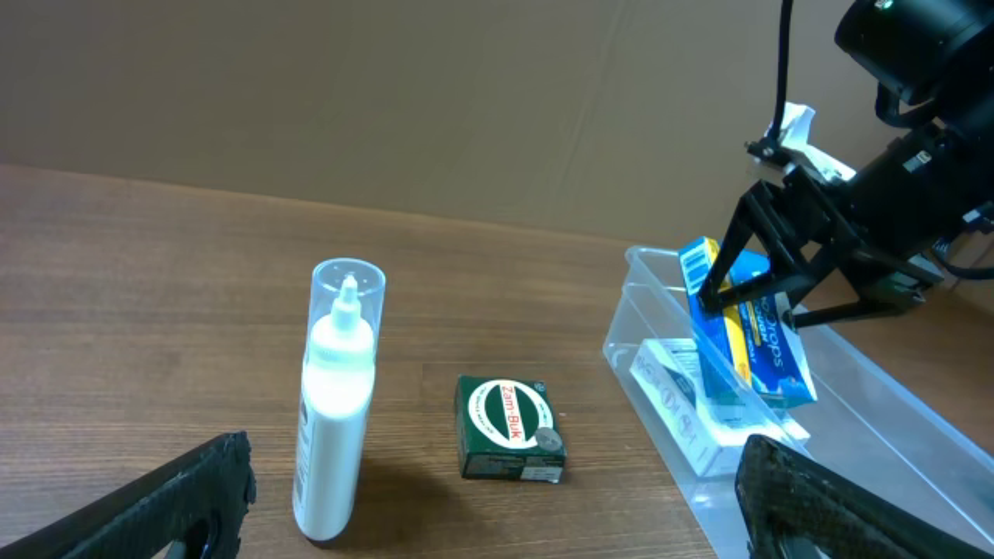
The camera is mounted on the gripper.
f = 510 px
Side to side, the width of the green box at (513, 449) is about 6.3 centimeters.
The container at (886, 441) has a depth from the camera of 31.8 centimeters.
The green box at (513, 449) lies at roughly 29.9 centimeters from the camera.
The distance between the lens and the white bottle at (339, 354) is 20.3 centimeters.
